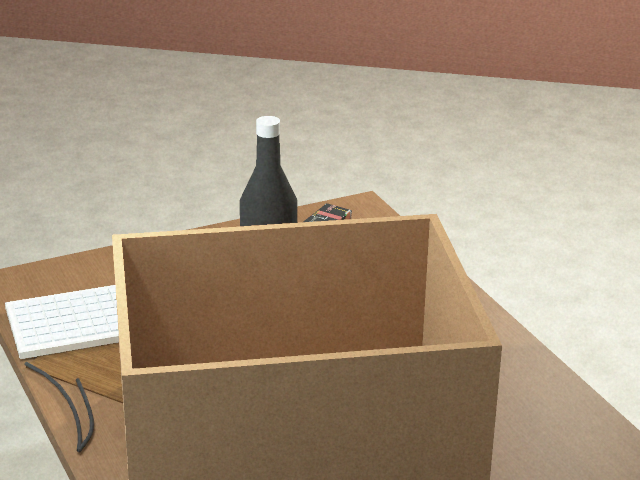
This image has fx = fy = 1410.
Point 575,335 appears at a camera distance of 3.1 m.
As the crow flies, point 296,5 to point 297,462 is 3.0 m.
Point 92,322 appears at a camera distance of 1.9 m.
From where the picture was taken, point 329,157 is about 3.8 m away.
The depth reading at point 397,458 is 1.5 m.
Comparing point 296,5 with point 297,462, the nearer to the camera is point 297,462.
